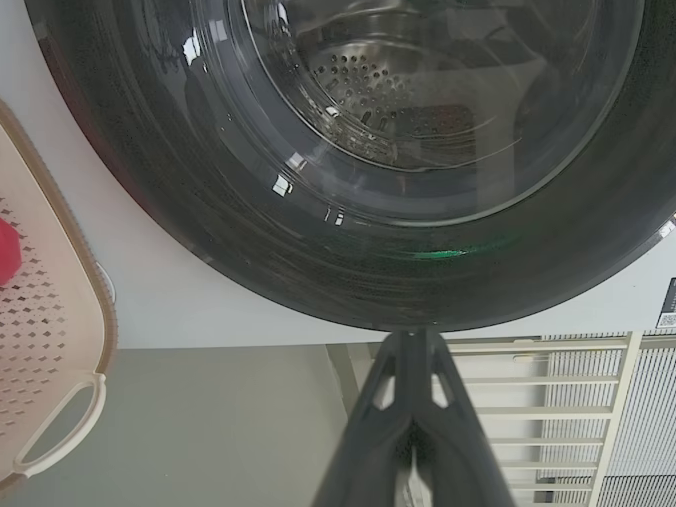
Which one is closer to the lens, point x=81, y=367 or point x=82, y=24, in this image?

point x=82, y=24

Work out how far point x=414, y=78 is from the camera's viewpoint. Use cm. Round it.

~42 centimeters

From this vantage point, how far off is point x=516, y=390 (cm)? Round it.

~195 centimeters

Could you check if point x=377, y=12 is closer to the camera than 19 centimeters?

nope

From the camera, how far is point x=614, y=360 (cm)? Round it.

~176 centimeters

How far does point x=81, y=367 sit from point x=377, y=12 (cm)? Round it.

~43 centimeters

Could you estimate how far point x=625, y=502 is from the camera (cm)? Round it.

~228 centimeters

